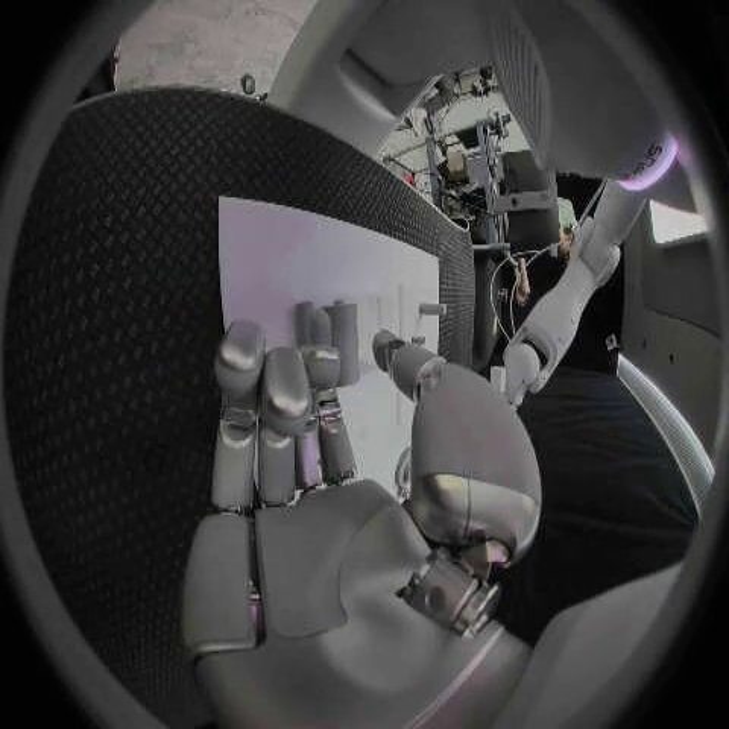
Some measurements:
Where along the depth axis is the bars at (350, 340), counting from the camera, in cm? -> 17.5 cm.
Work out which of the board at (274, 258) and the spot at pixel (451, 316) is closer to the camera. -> The board at (274, 258).
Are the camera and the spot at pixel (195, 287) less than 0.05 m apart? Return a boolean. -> False
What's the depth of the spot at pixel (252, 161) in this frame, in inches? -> 4.8 in.
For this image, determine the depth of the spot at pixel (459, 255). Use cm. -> 50.3 cm.
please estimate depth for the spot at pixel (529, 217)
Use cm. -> 82.4 cm.
